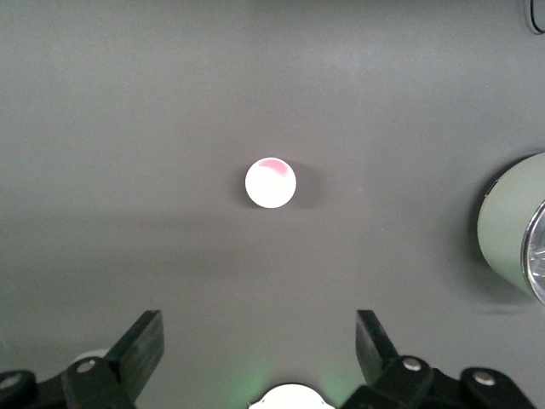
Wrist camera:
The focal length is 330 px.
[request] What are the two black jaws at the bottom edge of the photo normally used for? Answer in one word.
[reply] Gripping
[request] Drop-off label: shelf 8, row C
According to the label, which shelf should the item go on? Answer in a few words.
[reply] Shelf 8
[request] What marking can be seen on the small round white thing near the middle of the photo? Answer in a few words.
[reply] A pink patch near its top
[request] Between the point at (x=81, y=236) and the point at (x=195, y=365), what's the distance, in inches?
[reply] 13.5 in
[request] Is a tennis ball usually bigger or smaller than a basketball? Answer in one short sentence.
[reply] A tennis ball is smaller than a basketball.
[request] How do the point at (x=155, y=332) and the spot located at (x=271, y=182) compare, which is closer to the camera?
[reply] the point at (x=155, y=332)
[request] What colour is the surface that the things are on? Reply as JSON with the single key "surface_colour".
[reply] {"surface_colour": "grey"}
